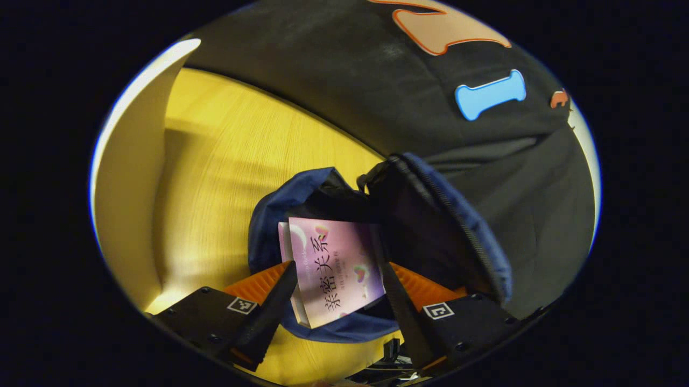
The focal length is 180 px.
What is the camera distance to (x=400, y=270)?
12.5 cm

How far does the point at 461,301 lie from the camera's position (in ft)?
0.211

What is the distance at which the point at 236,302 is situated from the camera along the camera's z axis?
0.063 metres

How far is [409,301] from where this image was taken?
8.3cm

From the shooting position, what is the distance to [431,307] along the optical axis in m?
0.066

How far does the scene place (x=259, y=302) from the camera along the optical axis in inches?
3.00
